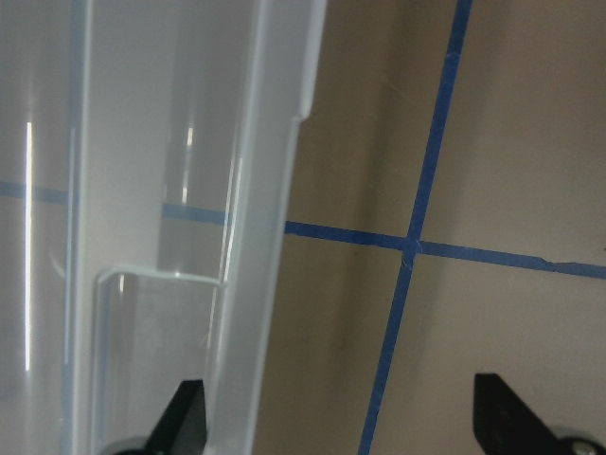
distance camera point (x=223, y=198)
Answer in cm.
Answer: 31.7 centimeters from the camera.
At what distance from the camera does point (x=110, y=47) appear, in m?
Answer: That's 0.289 meters.
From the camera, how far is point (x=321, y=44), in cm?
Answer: Approximately 29.3 centimeters.
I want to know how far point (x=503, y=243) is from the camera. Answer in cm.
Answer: It's roughly 33.3 centimeters from the lens.
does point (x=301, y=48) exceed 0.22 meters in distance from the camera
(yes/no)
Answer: yes
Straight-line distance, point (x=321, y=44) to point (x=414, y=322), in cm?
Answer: Straight line: 21.8 centimeters.
